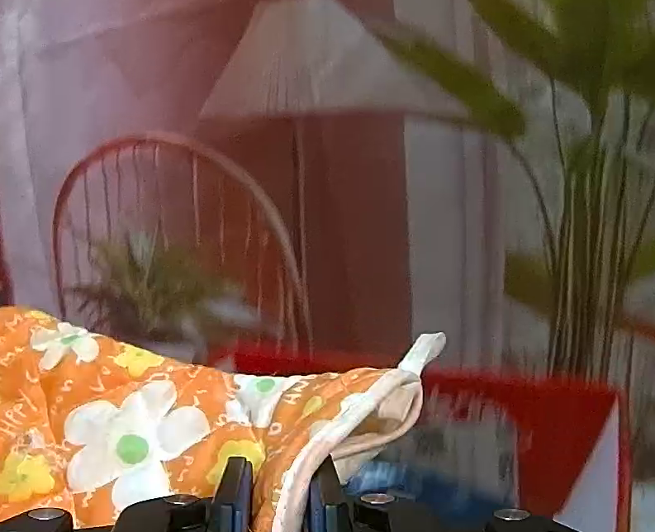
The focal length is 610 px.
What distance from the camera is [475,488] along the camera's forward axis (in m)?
0.414

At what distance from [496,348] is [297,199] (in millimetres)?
251

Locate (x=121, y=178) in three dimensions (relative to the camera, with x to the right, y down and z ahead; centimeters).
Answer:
(-24.9, -11.1, 72.0)

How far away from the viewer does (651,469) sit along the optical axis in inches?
21.30

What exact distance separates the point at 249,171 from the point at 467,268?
0.243 meters

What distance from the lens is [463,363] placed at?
0.623 metres

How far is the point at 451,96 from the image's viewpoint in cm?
54.7

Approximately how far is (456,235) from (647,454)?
297mm

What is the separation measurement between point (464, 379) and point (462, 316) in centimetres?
20.1

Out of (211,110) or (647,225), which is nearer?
(647,225)

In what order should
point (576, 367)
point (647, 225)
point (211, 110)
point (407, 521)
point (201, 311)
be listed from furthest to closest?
1. point (201, 311)
2. point (211, 110)
3. point (576, 367)
4. point (647, 225)
5. point (407, 521)

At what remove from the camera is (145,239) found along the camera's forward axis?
2.349ft

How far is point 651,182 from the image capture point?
49.7 centimetres

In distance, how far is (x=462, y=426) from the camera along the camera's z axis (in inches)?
16.42

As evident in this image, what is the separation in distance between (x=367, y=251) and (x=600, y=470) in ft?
1.116

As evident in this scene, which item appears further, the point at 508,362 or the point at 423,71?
the point at 508,362

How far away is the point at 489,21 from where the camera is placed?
517mm

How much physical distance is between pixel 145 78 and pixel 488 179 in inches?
15.87

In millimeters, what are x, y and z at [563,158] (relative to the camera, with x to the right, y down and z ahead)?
(215, -101, 527)

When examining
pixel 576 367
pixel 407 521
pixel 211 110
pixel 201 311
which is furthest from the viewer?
pixel 201 311

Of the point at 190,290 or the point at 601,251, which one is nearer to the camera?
the point at 601,251

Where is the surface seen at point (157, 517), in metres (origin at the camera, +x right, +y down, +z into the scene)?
(-0.025, 0.038, 0.085)

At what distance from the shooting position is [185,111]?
65.8 cm
